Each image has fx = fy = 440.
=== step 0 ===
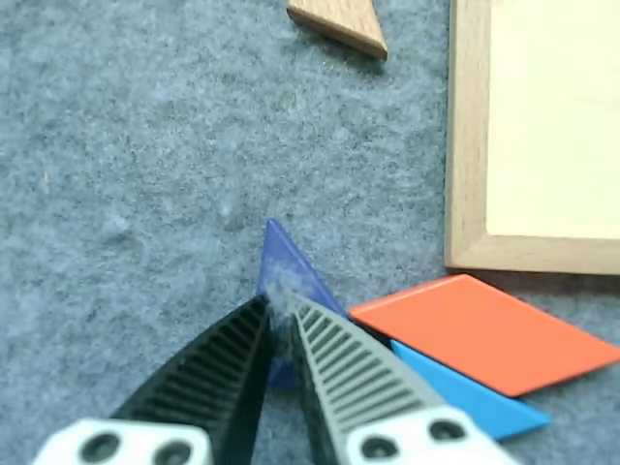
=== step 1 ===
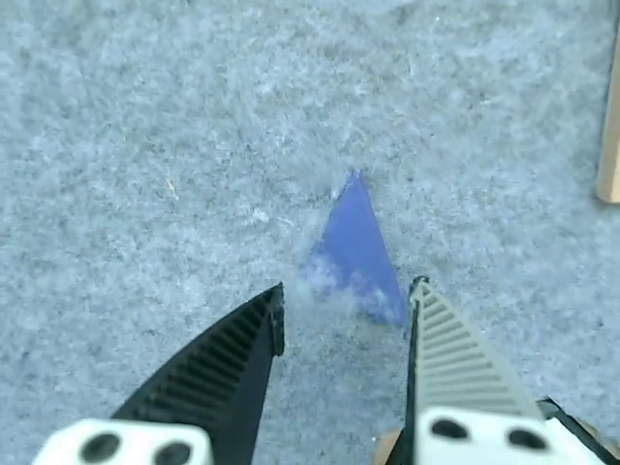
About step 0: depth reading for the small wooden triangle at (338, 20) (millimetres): 126
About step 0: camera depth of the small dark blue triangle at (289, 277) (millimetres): 123
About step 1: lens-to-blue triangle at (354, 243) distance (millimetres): 154
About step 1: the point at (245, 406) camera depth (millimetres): 96
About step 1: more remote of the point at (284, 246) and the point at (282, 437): point at (282, 437)
